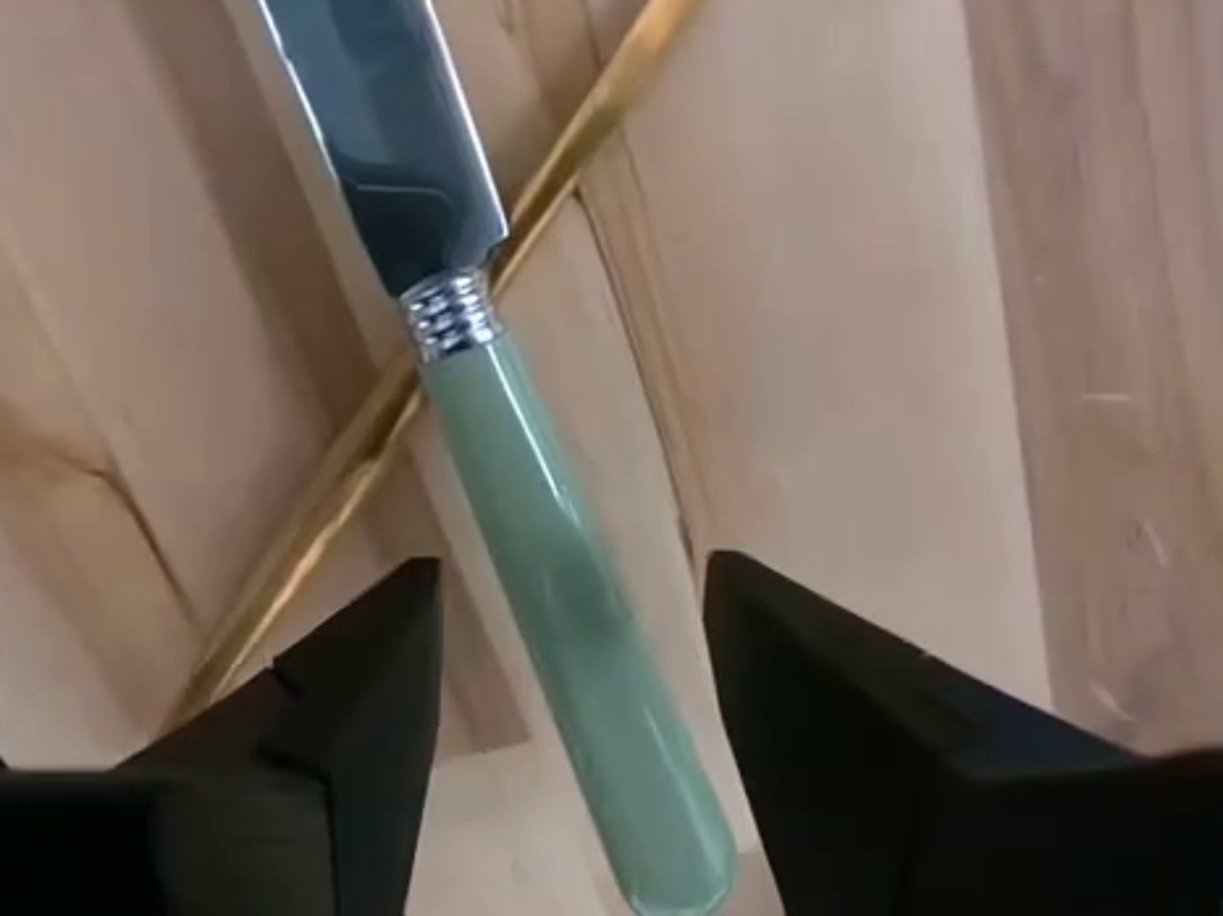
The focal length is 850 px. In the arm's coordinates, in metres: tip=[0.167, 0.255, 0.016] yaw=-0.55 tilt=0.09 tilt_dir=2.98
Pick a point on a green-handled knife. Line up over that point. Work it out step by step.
Green-handled knife: at (547, 555)
Where the gripper would land: (581, 568)
Offset right in the picture ~ -0.005 m
Offset up in the picture ~ 0.002 m
Picture right, in the arm's axes = (cos(yaw), sin(yaw)) = (cos(-0.55), sin(-0.55)) = (0.853, -0.523)
Picture up, in the arm's axes = (-sin(yaw), cos(yaw)) = (0.523, 0.853)
Move = offset right * picture right + offset up * picture up = -0.005 * (0.853, -0.523) + 0.002 * (0.523, 0.853) = (-0.003, 0.004) m
Target = tip + move = (0.167, 0.255) + (-0.003, 0.004) = (0.164, 0.259) m
Length of the move = sqrt((-0.003)**2 + 0.004**2) = 0.005 m
Lined up to begin with (within 0.02 m)? 0.005 < 0.02, so yes
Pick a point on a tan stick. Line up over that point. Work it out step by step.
Tan stick: at (355, 463)
Where the gripper would land: (581, 568)
Offset right in the picture ~ -0.035 m
Offset up in the picture ~ 0.005 m
Picture right, in the arm's axes = (cos(yaw), sin(yaw)) = (cos(-0.55), sin(-0.55)) = (0.853, -0.523)
Picture up, in the arm's axes = (-sin(yaw), cos(yaw)) = (0.523, 0.853)
Move = offset right * picture right + offset up * picture up = -0.035 * (0.853, -0.523) + 0.005 * (0.523, 0.853) = (-0.027, 0.023) m
Target = tip + move = (0.167, 0.255) + (-0.027, 0.023) = (0.140, 0.278) m
Length of the move = sqrt((-0.027)**2 + 0.023**2) = 0.035 m
Lined up to begin with (within 0.02 m)? 0.035 >= 0.02, so no
